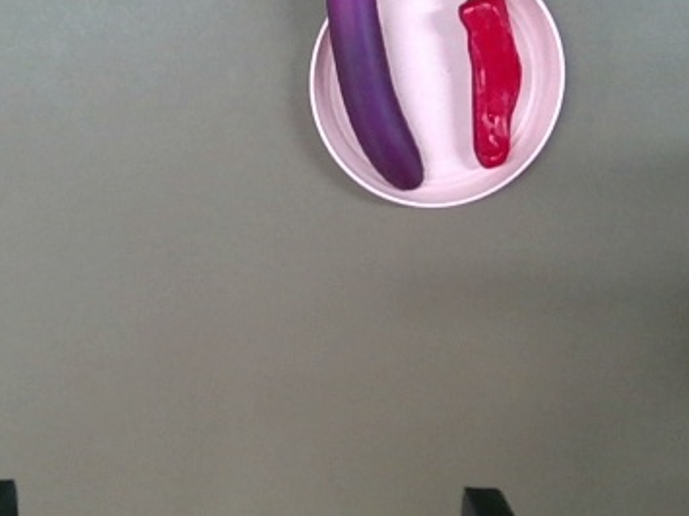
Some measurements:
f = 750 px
Between point 387,37 and point 530,431, the more distant from the lens is point 530,431.
The camera is separated from point 96,416 by 68.2cm.
Straight-line distance, the pink plate @ 538,115 to point 96,416: 46.8cm.
Relative to the camera, the pink plate @ 538,115 sits at a depth of 60.7cm.
